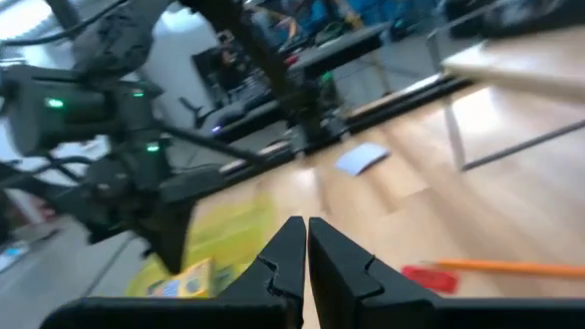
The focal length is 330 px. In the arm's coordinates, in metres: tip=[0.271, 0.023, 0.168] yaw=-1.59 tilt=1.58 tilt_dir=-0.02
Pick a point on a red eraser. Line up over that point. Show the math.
Red eraser: pixel (436, 280)
Going straight down, the gripper lands: below the picture
Error right in the picture ≈ 0.064 m
Error up in the picture ≈ 0.145 m
Picture right, in the arm's axes = (cos(yaw), sin(yaw)) = (cos(-1.59), sin(-1.59)) = (-0.019, -1.000)
Picture up, in the arm's axes = (-sin(yaw), cos(yaw)) = (1.000, -0.019)
Move = error right * picture right + error up * picture up = 0.064 * (-0.019, -1.000) + 0.145 * (1.000, -0.019) = (0.144, -0.067) m
New position = tip + move = (0.271, 0.023) + (0.144, -0.067) = (0.415, -0.044) m
Length of the move = sqrt(0.144^2 + (-0.067)^2) = 0.159 m
Lined up before the move (within 0.02 m)? 0.159 >= 0.02, so no
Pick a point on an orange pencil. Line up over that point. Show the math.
Orange pencil: pixel (488, 266)
Going straight down, the gripper lands: below the picture
Error right in the picture ≈ 0.107 m
Error up in the picture ≈ 0.139 m
Picture right, in the arm's axes = (cos(yaw), sin(yaw)) = (cos(-1.59), sin(-1.59)) = (-0.019, -1.000)
Picture up, in the arm's axes = (-sin(yaw), cos(yaw)) = (1.000, -0.019)
Move = error right * picture right + error up * picture up = 0.107 * (-0.019, -1.000) + 0.139 * (1.000, -0.019) = (0.137, -0.110) m
New position = tip + move = (0.271, 0.023) + (0.137, -0.110) = (0.408, -0.087) m
Length of the move = sqrt(0.137^2 + (-0.110)^2) = 0.176 m
Lined up before the move (within 0.02 m)? 0.176 >= 0.02, so no
